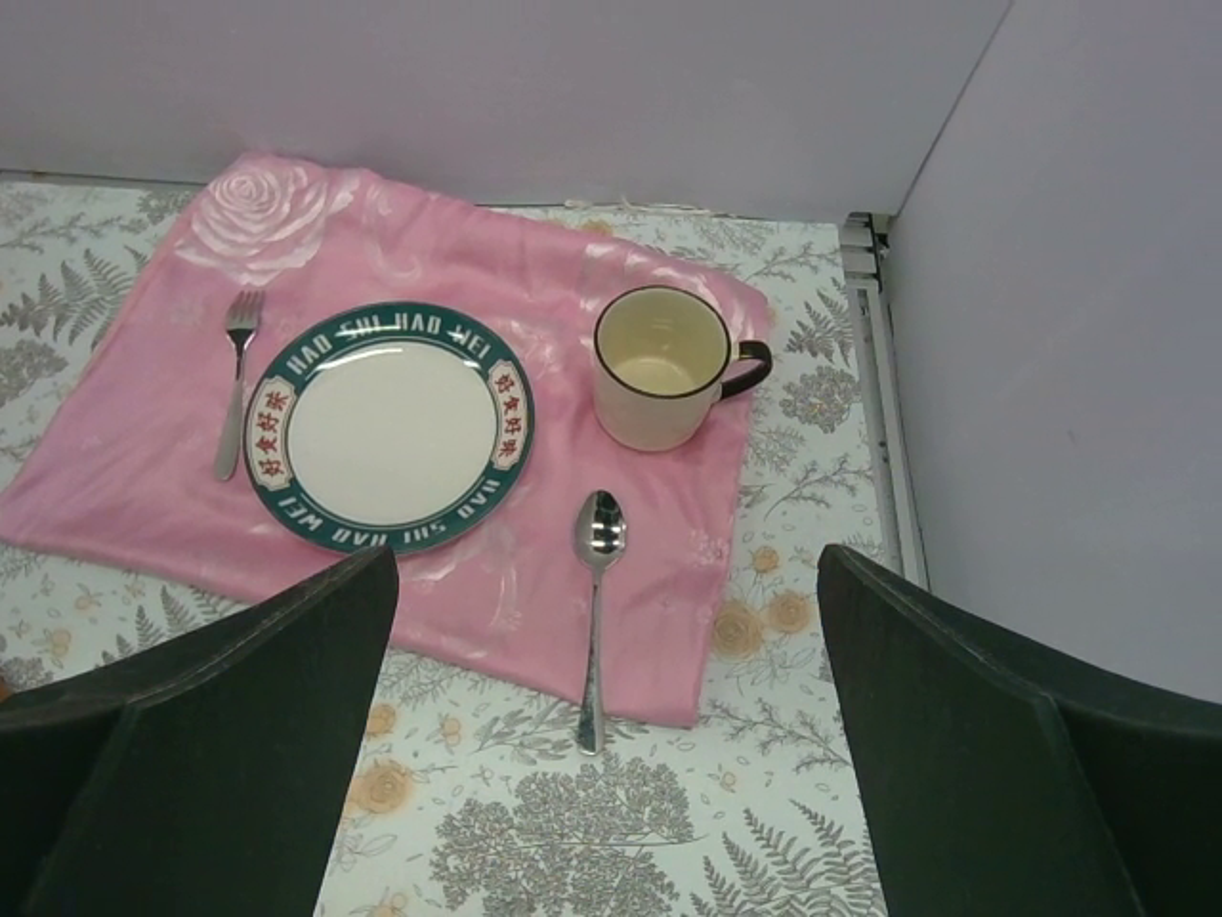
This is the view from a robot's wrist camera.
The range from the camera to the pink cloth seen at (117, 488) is 508 millimeters.
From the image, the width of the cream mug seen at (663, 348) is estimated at 107 millimeters.
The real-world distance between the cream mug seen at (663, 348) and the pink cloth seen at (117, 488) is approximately 392 millimeters.
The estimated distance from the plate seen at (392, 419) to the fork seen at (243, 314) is 152 millimeters.
